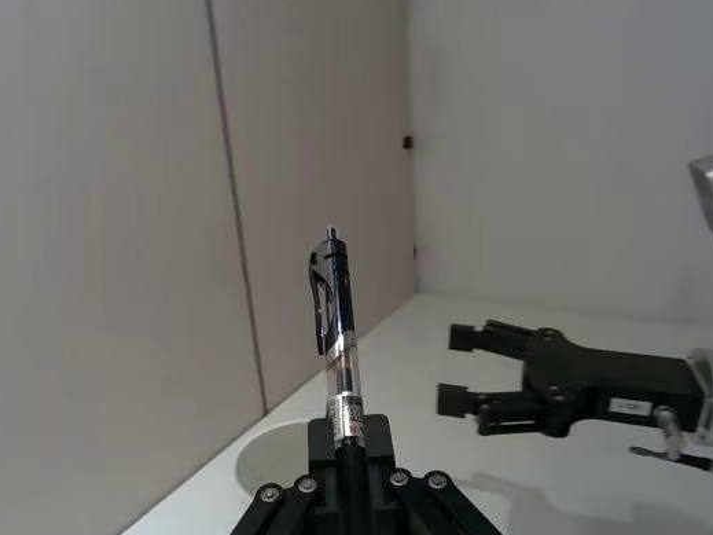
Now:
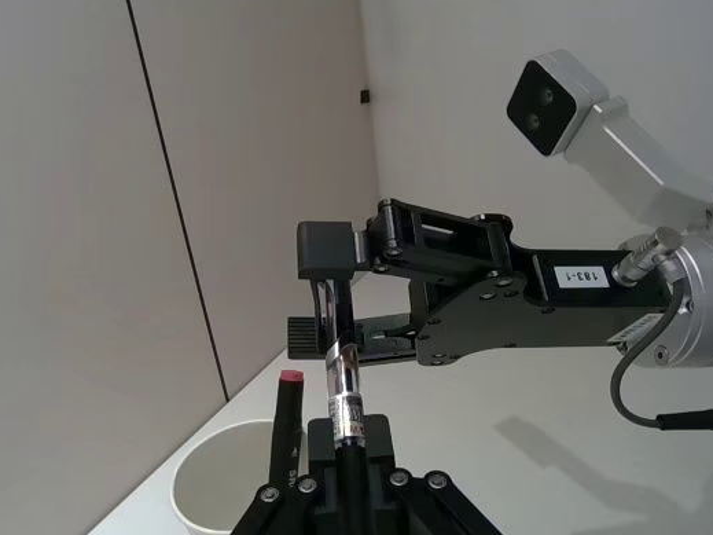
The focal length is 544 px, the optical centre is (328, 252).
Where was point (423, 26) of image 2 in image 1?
[467, 82]
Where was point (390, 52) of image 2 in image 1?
[434, 104]
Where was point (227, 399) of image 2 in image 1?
[266, 411]
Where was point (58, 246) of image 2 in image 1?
[141, 252]
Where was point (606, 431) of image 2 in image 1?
[626, 465]
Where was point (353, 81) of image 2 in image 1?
[398, 128]
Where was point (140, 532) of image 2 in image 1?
[186, 521]
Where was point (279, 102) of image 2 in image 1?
[333, 142]
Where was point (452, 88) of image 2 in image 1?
[491, 140]
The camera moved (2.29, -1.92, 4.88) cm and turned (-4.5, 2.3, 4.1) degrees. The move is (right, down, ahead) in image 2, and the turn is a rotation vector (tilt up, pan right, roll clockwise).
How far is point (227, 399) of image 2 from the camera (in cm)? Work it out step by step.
Same point in image 1: (266, 411)
Lens distortion: small
With the camera's turn undone = (266, 411) rotated by (4.5, -2.3, -4.1) degrees = (255, 371)
Parallax in x = 255 - 227 = 28 px
Pixels from centre = 255 - 328 = -73 px
Depth = (focal length × move right - pixels from centre × move ahead) / parallax = (544 × 2.29 - (-73) × 4.88) / 28 = (1245.76 - (-356.24)) / 28 = 1602 / 28 = 57.2 cm
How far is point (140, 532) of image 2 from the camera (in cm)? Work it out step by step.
Same point in image 1: (186, 521)
Lens distortion: small
With the camera's turn undone = (186, 521) rotated by (4.5, -2.3, -4.1) degrees = (186, 482)
Parallax in y = 482 - 532 = -50 px
Pixels from centre = 482 - 252 = 230 px
Depth = (focal length × move down - pixels from centre × move ahead) / parallax = (544 × (-1.92) - 230 × 4.88) / (-50) = (-1044.48 - 1122.4) / (-50) = -2166.88 / (-50) = 43.3 cm
